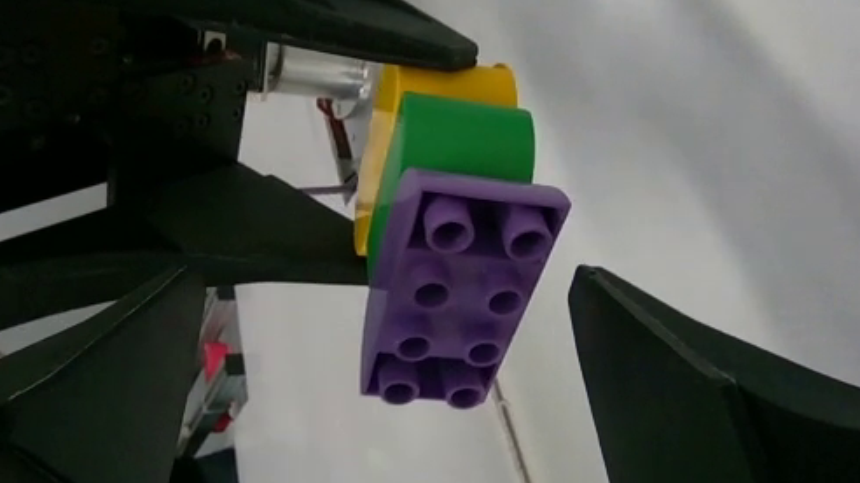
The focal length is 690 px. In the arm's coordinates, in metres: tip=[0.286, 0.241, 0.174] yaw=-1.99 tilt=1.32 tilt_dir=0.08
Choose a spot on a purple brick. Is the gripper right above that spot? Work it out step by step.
Purple brick: pixel (465, 249)
Spot straight below the gripper: (386, 283)
Offset right in the picture ~ 0.013 m
Offset up in the picture ~ 0.007 m
Picture right, in the arm's axes = (cos(yaw), sin(yaw)) = (cos(-1.99), sin(-1.99)) = (-0.407, -0.913)
Picture up, in the arm's axes = (-sin(yaw), cos(yaw)) = (0.913, -0.407)
Move = offset right * picture right + offset up * picture up = 0.013 * (-0.407, -0.913) + 0.007 * (0.913, -0.407) = (0.001, -0.015) m
Target = tip + move = (0.286, 0.241) + (0.001, -0.015) = (0.287, 0.226) m
Length of the move = sqrt(0.001**2 + (-0.015)**2) = 0.015 m
Lined up (within 0.02 m)? 0.015 < 0.02, so yes
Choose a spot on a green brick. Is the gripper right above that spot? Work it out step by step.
Green brick: pixel (443, 135)
Spot straight below the gripper: (386, 283)
Offset right in the picture ~ 0.007 m
Offset up in the picture ~ 0.031 m
Picture right, in the arm's axes = (cos(yaw), sin(yaw)) = (cos(-1.99), sin(-1.99)) = (-0.407, -0.913)
Picture up, in the arm's axes = (-sin(yaw), cos(yaw)) = (0.913, -0.407)
Move = offset right * picture right + offset up * picture up = 0.007 * (-0.407, -0.913) + 0.031 * (0.913, -0.407) = (0.025, -0.019) m
Target = tip + move = (0.286, 0.241) + (0.025, -0.019) = (0.311, 0.222) m
Length of the move = sqrt(0.025**2 + (-0.019)**2) = 0.031 m
Lined up (within 0.02 m)? 0.031 >= 0.02, so no
